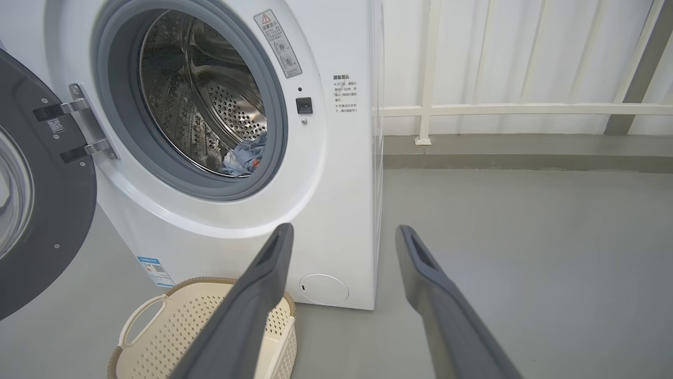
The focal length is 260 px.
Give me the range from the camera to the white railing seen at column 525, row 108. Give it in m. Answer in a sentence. From where the picture was taken, the white railing seen at column 525, row 108 is about 1.045 m away.
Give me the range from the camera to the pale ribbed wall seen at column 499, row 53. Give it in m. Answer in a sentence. From where the picture was taken, the pale ribbed wall seen at column 499, row 53 is about 0.996 m away.
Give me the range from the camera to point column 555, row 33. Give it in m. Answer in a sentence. From where the picture was taken, point column 555, row 33 is about 0.935 m away.
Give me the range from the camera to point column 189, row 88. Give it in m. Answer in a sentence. From where the picture was taken, point column 189, row 88 is about 0.658 m away.
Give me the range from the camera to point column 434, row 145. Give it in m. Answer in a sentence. From where the picture was taken, point column 434, row 145 is about 1.193 m away.
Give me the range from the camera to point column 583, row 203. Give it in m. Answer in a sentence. From where the picture was taken, point column 583, row 203 is about 0.855 m away.
